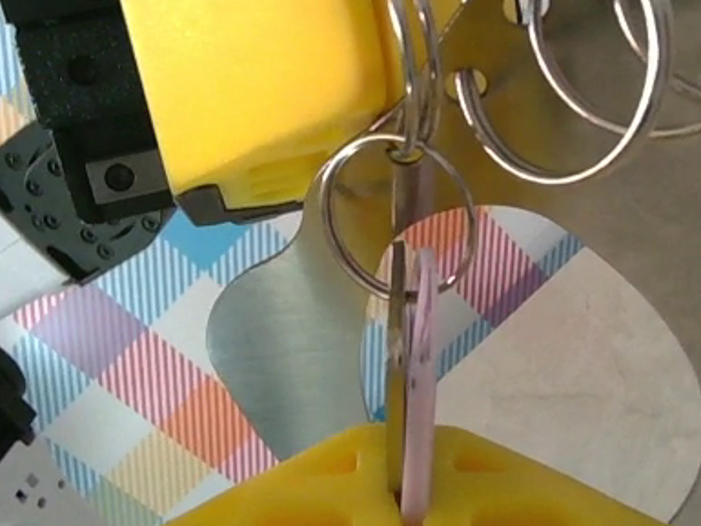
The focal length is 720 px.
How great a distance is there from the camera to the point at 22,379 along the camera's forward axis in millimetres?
421

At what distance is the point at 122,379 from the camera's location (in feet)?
2.665

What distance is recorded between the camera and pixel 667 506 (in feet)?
1.514

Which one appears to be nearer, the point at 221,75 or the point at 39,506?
the point at 221,75

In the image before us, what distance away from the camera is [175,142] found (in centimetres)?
8.5

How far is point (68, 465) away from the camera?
0.844m

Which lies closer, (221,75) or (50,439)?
(221,75)

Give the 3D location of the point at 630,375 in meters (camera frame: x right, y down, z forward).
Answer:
(0.223, 0.090, 0.564)

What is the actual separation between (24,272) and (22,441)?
0.199 meters

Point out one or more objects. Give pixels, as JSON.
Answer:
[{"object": "small ring", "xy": [396, 217]}, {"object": "key", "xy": [408, 343]}]

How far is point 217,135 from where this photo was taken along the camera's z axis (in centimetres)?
8.1

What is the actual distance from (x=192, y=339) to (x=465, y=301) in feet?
1.004

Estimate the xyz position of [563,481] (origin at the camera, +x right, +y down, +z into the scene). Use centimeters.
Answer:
(2.2, 2.3, 7.6)

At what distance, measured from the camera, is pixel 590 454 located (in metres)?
0.542

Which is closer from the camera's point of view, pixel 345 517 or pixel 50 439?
pixel 345 517

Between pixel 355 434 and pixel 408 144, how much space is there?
0.037 m

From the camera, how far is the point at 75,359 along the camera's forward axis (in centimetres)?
79.9
